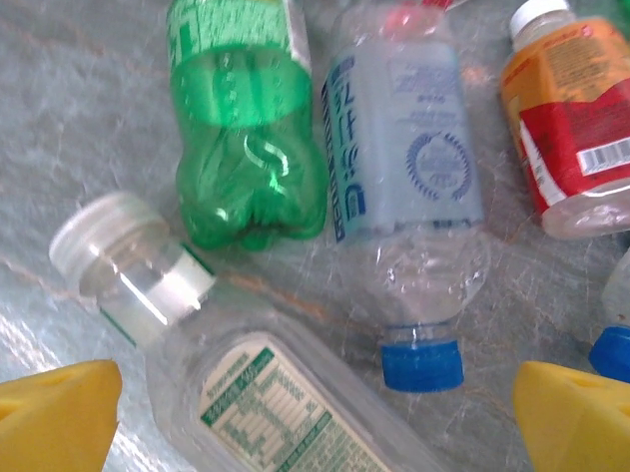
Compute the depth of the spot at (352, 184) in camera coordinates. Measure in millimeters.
156 millimetres.

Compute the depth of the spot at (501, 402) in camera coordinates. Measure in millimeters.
195 millimetres.

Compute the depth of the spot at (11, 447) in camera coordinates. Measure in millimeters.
62 millimetres.

